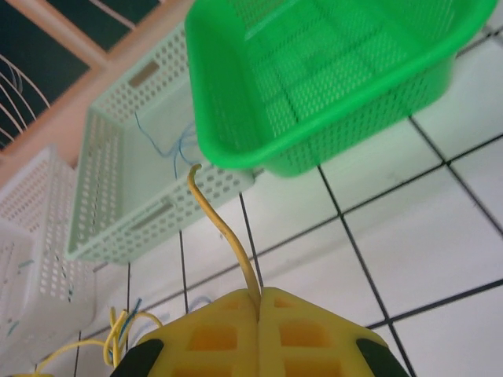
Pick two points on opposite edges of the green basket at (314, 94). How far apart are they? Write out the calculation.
Actual size ≈ 25.7 cm
Edges: (192, 88), (446, 88)
Size in pixels = 446 - 192 = 254 px
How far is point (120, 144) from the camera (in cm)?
59.7
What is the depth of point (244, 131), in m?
0.362
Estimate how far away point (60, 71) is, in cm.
56.6
